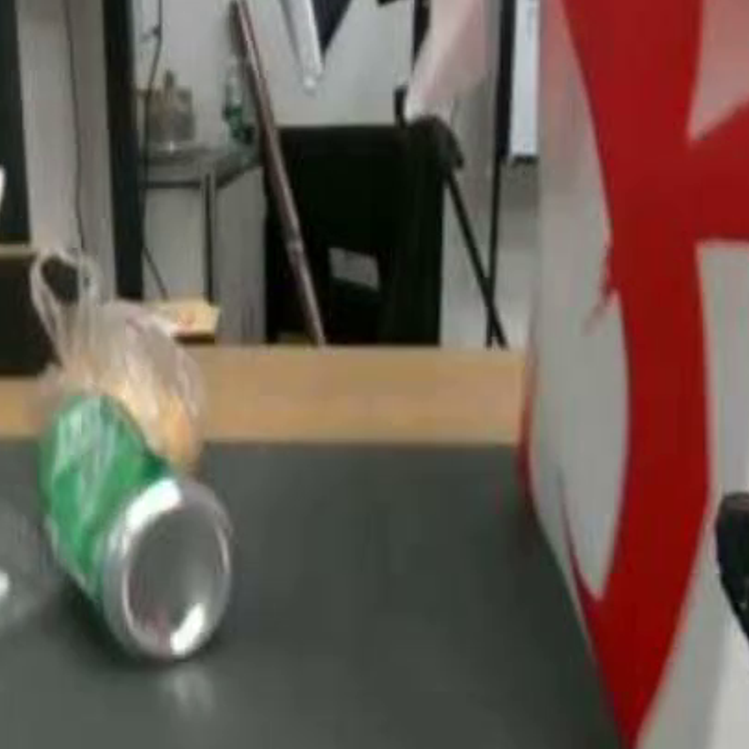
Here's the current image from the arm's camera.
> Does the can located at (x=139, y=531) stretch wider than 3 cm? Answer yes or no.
yes
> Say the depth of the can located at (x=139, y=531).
I'd estimate 34 cm.
